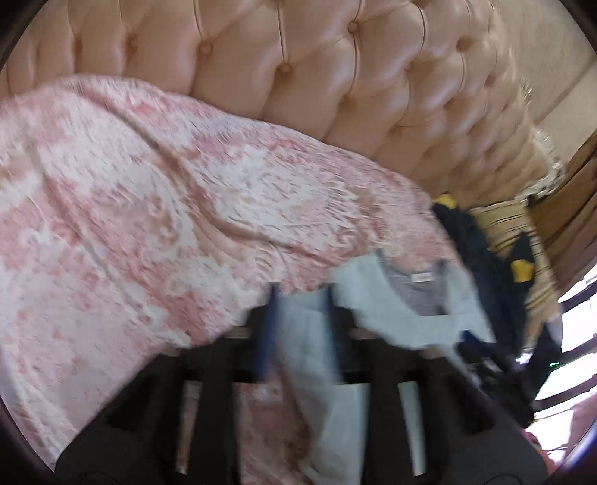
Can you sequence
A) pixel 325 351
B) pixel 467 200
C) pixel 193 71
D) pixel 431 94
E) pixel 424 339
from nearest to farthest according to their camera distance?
pixel 325 351
pixel 424 339
pixel 193 71
pixel 431 94
pixel 467 200

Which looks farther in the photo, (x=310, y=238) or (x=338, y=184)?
(x=338, y=184)

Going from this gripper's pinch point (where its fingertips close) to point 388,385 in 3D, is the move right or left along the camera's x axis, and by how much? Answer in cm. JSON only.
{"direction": "right", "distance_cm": 3.0}

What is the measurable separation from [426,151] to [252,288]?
56.5 centimetres

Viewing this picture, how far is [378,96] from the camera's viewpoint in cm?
37.3

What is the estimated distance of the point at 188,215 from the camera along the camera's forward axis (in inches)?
7.03

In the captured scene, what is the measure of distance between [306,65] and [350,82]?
89 millimetres

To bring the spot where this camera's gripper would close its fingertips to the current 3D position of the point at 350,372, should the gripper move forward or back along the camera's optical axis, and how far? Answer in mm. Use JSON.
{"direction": "back", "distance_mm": 54}

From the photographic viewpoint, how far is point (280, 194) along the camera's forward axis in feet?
0.81

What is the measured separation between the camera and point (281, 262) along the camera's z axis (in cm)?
20.0

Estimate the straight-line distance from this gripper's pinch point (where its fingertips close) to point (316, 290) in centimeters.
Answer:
6.4

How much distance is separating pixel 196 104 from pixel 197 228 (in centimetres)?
22.4

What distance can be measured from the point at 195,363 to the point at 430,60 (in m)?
0.55

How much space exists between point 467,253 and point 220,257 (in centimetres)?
49.8

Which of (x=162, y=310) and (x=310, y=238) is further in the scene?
(x=310, y=238)

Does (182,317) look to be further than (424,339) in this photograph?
No

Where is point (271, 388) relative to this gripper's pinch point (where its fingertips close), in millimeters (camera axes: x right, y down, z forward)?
(-19, 71, 0)

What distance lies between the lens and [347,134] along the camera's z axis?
44.3 centimetres

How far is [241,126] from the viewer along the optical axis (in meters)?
0.31

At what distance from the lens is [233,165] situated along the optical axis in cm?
24.0

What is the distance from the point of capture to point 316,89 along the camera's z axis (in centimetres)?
34.5

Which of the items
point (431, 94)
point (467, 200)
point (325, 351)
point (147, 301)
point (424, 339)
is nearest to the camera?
point (147, 301)

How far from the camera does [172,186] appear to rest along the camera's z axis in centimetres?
18.2

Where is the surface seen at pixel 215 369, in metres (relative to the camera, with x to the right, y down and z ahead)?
(-0.030, 0.047, 0.067)

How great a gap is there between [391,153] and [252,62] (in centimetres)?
38.2

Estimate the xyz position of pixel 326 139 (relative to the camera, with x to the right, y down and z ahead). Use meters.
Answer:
(0.053, -0.194, 0.442)

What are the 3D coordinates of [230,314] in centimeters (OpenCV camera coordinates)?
(-5.0, 5.8, 15.3)
